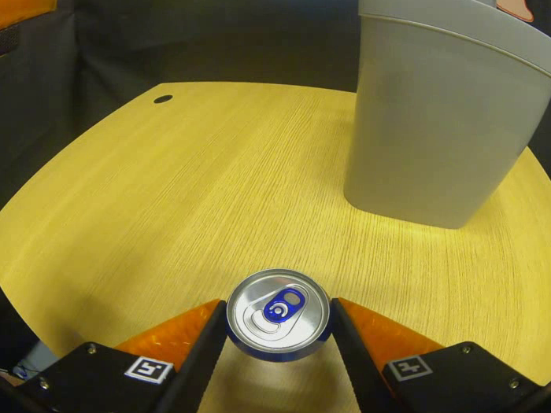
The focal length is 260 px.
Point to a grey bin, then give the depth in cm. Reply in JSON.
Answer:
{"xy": [440, 112], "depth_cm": 16.3}

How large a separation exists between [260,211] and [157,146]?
25.4cm

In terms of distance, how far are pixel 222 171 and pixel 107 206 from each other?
0.610 ft

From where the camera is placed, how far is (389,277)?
232 mm

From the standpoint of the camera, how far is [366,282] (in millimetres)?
232

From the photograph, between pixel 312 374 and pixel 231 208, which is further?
pixel 231 208

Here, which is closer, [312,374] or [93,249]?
[312,374]

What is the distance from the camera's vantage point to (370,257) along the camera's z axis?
0.821 feet

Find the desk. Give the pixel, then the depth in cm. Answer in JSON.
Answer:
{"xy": [212, 175], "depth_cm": 34.3}

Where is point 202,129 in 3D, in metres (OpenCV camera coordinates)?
(-0.136, -0.161, 0.430)

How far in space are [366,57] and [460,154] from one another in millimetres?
134

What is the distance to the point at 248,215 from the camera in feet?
0.966

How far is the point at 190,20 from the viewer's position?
461 mm

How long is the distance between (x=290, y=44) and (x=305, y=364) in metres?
0.672

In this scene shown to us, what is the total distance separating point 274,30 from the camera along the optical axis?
459mm

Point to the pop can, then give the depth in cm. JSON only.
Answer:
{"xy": [279, 314], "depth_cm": 12.4}

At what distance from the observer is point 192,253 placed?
0.261m

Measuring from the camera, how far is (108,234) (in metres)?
0.277

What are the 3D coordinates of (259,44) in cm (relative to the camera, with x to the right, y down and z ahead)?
(-4.2, -45.7, 49.9)

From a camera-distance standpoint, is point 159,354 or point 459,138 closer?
point 159,354
